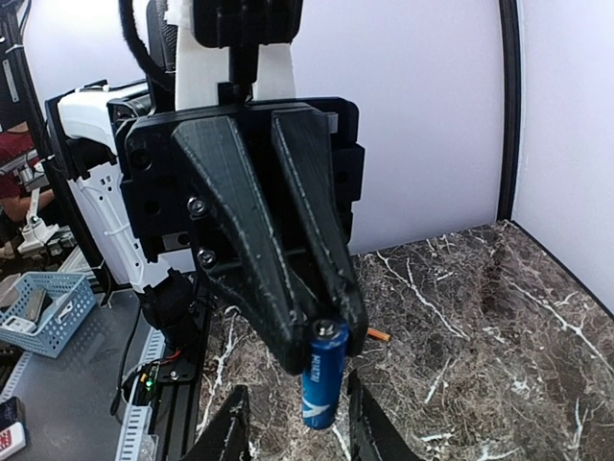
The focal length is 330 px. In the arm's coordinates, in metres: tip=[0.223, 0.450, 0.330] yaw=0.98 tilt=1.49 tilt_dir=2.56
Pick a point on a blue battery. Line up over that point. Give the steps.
Blue battery: pixel (325, 377)
Spot straight below the gripper: (299, 398)
Gap right in the picture ≈ 0.009 m
Gap up in the picture ≈ -0.011 m (measured parallel to the ground, though from here the point appears above the landing spot)
Picture right, in the arm's axes = (cos(yaw), sin(yaw)) = (cos(0.98), sin(0.98)) = (0.557, 0.830)
Picture up, in the arm's axes = (-sin(yaw), cos(yaw)) = (-0.830, 0.557)
Move = gap right × picture right + gap up × picture up = 0.009 × (0.557, 0.830) + (-0.011) × (-0.830, 0.557) = (0.014, 0.001) m
Goal = tip + move = (0.223, 0.450) + (0.014, 0.001) = (0.237, 0.451) m
Length of the move = √(0.014² + 0.001²) = 0.014 m
Lined up already (within 0.02 m)? 0.014 < 0.02, so yes
